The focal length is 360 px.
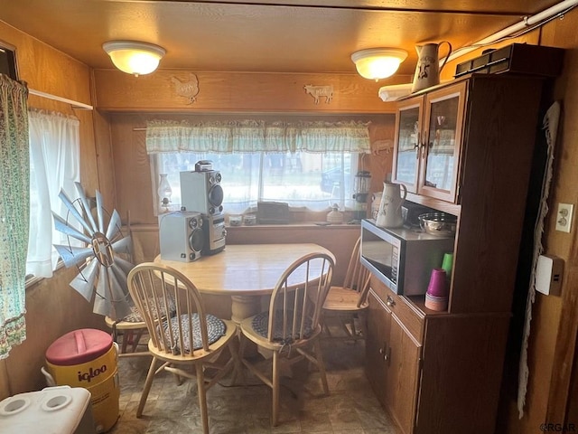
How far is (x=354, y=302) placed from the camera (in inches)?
101

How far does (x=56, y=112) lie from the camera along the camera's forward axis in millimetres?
2170

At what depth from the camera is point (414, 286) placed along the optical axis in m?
1.75

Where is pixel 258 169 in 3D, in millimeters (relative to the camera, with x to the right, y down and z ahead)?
(-262, -411, 3123)

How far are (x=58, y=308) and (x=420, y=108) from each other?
2.37 m

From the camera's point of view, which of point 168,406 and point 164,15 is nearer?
point 164,15

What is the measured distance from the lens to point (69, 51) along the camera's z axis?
222 cm

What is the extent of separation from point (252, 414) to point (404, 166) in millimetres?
1666

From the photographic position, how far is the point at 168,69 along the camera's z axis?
265 centimetres

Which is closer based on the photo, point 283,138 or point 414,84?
point 414,84

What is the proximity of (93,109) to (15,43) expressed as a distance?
0.84 metres

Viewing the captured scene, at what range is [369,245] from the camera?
2230 mm

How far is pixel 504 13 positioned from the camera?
62.4 inches

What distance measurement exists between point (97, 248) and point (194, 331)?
811 millimetres

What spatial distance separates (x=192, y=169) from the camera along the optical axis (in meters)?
3.06

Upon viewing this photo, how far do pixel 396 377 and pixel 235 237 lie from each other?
1681mm

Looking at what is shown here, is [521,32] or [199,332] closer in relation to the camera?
[521,32]

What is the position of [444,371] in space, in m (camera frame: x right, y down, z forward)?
(0.71, 0.71, 1.65)

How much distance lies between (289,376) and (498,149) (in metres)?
1.85

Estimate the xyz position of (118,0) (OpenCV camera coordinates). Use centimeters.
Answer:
(-69, -87, 146)

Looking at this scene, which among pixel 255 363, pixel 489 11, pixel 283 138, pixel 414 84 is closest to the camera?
pixel 489 11

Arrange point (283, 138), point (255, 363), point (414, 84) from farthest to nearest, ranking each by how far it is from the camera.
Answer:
point (283, 138) > point (255, 363) > point (414, 84)

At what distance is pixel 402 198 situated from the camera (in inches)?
77.3
